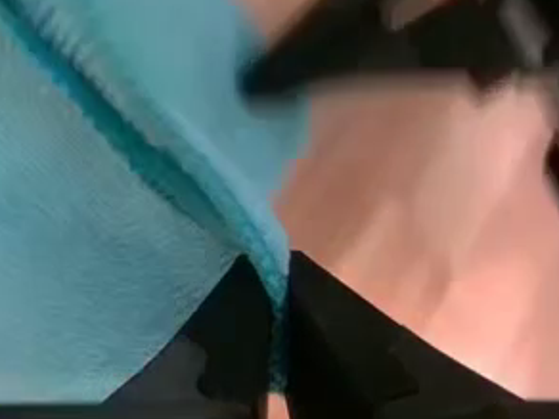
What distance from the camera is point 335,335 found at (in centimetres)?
7.5

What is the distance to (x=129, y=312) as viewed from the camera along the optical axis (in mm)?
182

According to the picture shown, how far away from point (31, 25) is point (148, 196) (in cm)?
6.0

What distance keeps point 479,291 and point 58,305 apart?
17.1 cm

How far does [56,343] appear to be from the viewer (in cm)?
17.1

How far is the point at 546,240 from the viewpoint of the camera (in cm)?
28.9

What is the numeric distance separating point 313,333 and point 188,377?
2.0 centimetres

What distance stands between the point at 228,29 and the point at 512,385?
0.613 feet

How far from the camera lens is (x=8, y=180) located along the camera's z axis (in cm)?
16.5

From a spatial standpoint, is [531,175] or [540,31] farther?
[531,175]

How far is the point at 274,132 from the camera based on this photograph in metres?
0.214

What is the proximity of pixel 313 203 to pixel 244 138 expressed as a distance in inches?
1.40

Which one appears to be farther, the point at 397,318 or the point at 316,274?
the point at 397,318

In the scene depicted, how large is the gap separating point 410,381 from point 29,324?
0.437 ft

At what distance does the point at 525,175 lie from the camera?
28.5 centimetres

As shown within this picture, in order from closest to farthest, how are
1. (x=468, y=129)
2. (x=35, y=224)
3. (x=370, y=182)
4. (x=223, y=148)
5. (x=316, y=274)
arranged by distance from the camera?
1. (x=316, y=274)
2. (x=35, y=224)
3. (x=223, y=148)
4. (x=370, y=182)
5. (x=468, y=129)

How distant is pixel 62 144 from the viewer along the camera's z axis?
0.565 ft

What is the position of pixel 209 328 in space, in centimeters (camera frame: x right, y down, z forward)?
(-0.9, 1.4, 7.5)

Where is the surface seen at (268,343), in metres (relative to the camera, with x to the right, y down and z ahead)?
(-0.001, 0.016, 0.074)

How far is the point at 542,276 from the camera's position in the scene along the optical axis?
287 millimetres

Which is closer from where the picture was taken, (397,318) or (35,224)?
(35,224)

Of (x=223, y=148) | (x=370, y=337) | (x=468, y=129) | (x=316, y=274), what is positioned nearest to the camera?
(x=370, y=337)

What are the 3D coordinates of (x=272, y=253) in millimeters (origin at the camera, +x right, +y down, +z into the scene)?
(-1, 7, 106)
